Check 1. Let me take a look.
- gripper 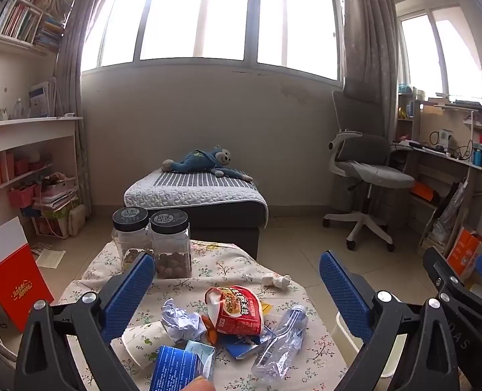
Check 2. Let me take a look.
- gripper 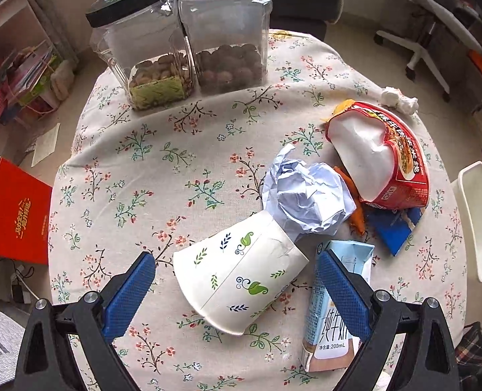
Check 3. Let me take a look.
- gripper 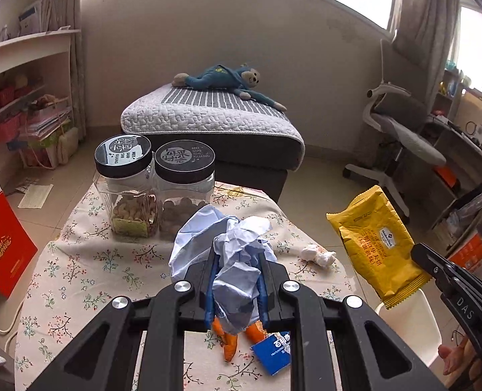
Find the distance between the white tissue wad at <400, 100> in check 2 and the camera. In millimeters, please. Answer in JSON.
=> {"value_mm": 220}
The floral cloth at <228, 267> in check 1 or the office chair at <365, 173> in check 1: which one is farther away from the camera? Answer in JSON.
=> {"value": "office chair"}
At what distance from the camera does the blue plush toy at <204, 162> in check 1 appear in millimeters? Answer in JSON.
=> {"value_mm": 1045}
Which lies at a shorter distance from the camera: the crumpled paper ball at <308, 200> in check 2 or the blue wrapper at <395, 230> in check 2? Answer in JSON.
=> {"value": "crumpled paper ball"}
